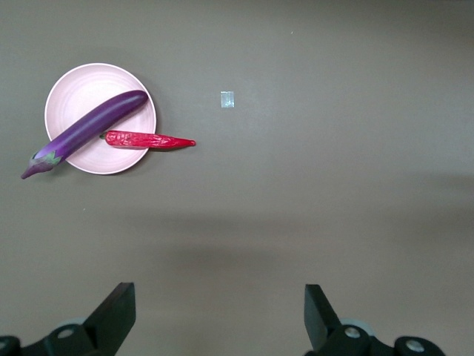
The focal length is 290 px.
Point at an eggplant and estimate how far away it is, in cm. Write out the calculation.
Position in the image: (85, 133)
Endpoints: (22, 174), (141, 90)
Size in pixels = sqrt((141 - 22)^2 + (174 - 90)^2) = 146 px
Real size ≈ 24.9 cm
Distance from the camera = focal length * real size / size in pixels = 290 * 24.9 / 146 = 49.5 cm
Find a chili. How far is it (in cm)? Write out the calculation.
Position in the image: (149, 139)
Endpoints: (104, 138), (194, 145)
Size in pixels = sqrt((194 - 104)^2 + (145 - 138)^2) = 90 px
Real size ≈ 16.1 cm
Distance from the camera = focal length * real size / size in pixels = 290 * 16.1 / 90 = 51.9 cm
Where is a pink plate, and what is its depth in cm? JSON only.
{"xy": [85, 89], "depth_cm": 53.1}
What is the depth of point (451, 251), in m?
0.591
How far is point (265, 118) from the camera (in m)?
0.553
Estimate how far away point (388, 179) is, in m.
0.571
